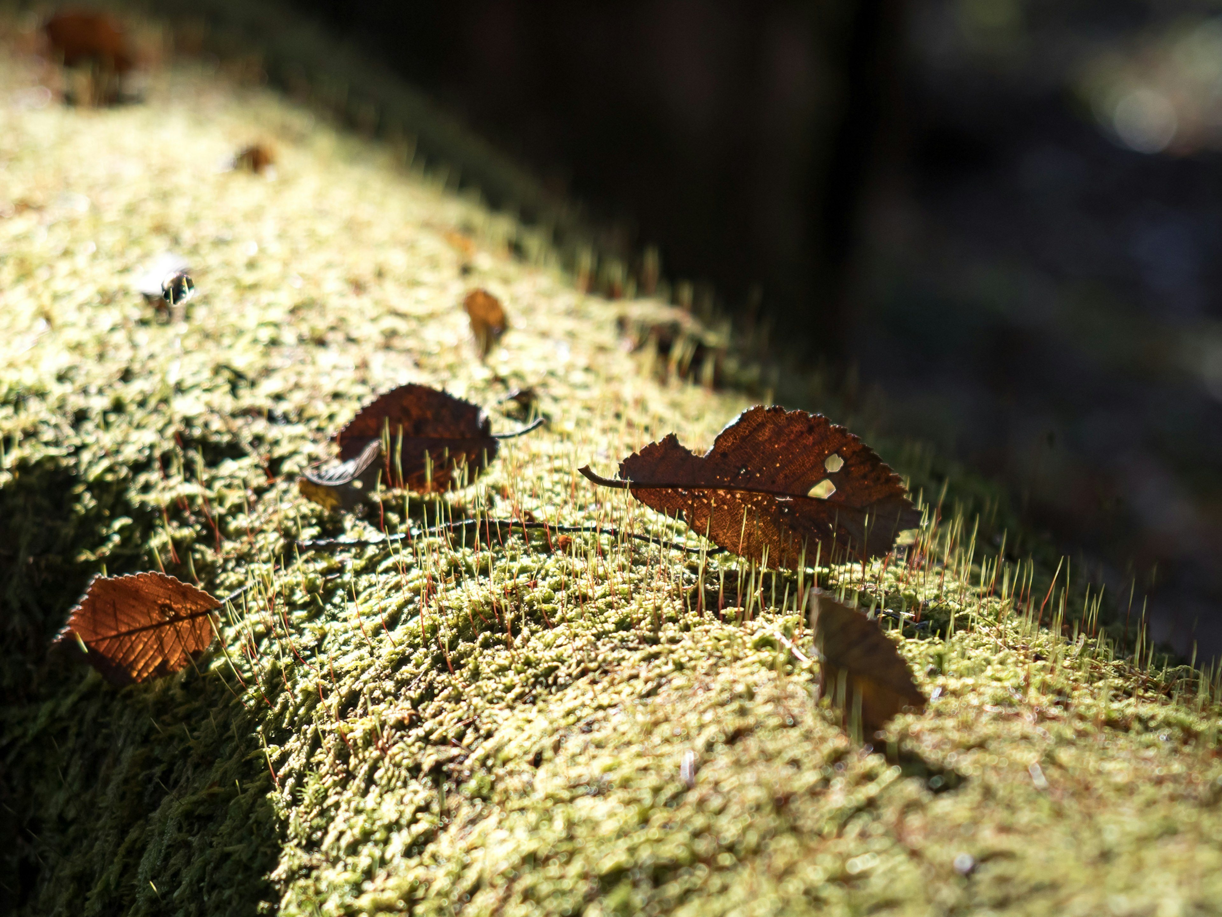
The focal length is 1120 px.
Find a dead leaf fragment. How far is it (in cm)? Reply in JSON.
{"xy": [776, 489], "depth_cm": 19.1}
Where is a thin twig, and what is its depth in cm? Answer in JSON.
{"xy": [495, 522], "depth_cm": 20.3}
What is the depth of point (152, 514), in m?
0.22
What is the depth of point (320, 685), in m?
0.18
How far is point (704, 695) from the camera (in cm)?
16.6
